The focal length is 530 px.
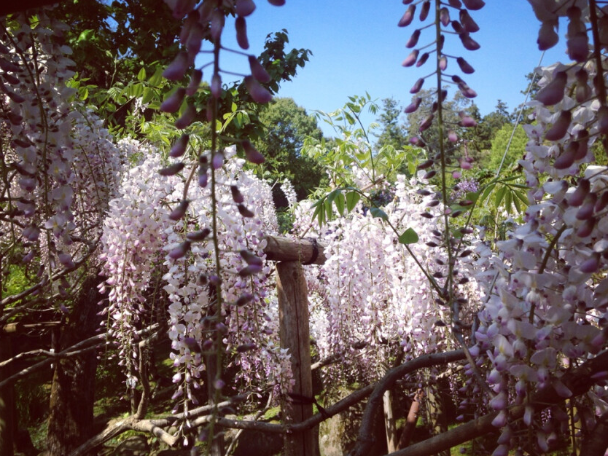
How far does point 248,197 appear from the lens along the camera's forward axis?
107 inches

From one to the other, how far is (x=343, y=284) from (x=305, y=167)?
1687 centimetres

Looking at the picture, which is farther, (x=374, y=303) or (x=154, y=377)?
(x=154, y=377)

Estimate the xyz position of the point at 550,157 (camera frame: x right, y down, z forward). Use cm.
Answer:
(50, -14, 109)

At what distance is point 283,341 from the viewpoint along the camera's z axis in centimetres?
305

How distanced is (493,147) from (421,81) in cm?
1848

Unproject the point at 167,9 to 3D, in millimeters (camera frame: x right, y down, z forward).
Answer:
(-700, -1121, 2690)

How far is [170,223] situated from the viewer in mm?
2252

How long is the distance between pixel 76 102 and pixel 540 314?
2.05 m

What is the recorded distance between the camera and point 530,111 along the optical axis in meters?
1.29

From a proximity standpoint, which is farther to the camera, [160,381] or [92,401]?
[160,381]

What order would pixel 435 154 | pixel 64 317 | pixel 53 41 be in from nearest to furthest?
pixel 435 154 → pixel 53 41 → pixel 64 317

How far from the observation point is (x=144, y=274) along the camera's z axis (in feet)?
8.37

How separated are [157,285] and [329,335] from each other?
2.07m

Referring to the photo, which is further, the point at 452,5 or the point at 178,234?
the point at 178,234

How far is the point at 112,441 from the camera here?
22.6 feet

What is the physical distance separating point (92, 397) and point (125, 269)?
3467 mm

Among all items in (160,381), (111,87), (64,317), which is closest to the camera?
(111,87)

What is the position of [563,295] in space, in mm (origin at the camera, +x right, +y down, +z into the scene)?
(474, 123, 988)

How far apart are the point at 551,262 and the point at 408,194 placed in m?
2.61

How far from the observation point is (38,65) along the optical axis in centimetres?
129

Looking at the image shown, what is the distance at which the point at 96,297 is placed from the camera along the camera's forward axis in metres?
4.88

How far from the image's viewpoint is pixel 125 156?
3.41 m
